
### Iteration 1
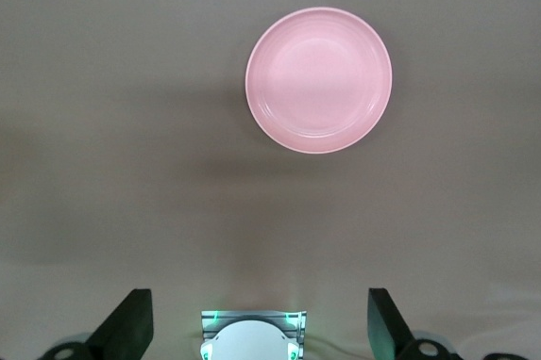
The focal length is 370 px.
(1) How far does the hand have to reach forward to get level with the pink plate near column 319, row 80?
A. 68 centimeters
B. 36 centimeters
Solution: B. 36 centimeters

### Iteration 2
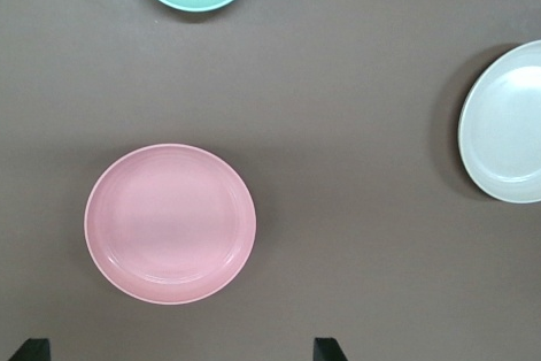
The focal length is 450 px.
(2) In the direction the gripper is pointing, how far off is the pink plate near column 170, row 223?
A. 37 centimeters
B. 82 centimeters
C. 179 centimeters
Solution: A. 37 centimeters
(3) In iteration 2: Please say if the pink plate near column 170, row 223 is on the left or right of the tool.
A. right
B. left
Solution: B. left
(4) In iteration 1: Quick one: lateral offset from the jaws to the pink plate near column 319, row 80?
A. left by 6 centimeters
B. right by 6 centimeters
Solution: B. right by 6 centimeters
